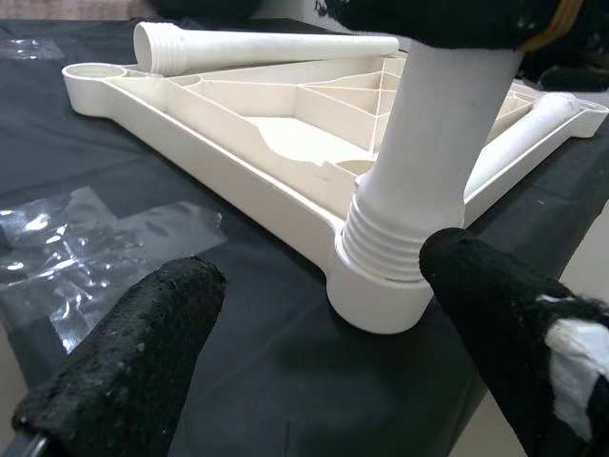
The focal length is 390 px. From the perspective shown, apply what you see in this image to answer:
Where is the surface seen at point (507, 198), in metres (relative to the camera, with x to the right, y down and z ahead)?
(0.158, -0.022, 0.309)

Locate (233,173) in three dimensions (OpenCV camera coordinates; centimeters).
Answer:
(-4.8, -3.3, 24.2)

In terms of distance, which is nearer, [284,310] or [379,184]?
[379,184]

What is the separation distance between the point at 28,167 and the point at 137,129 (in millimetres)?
82

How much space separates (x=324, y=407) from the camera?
0.509 ft

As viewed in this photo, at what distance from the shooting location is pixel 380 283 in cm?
16.7

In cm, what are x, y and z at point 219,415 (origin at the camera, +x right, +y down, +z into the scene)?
(-3.5, 7.3, 14.8)

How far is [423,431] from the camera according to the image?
154 millimetres

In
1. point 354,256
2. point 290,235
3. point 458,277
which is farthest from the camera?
point 290,235

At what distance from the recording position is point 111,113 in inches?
13.11

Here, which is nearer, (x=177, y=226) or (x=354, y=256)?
(x=354, y=256)

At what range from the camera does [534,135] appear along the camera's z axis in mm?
320

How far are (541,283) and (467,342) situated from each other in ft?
0.073

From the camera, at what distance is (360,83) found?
45.2 cm

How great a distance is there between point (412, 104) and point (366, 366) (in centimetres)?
11.2

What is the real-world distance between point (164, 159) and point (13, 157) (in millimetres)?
104

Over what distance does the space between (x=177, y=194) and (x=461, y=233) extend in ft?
0.679

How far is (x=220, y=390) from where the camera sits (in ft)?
0.512

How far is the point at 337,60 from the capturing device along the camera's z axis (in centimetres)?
50.4

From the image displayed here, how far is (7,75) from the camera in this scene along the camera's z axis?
0.403 m

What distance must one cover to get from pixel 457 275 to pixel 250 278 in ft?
0.451

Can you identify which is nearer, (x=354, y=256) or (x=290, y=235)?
(x=354, y=256)

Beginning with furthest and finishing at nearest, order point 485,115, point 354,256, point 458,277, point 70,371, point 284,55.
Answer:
point 284,55
point 354,256
point 485,115
point 458,277
point 70,371
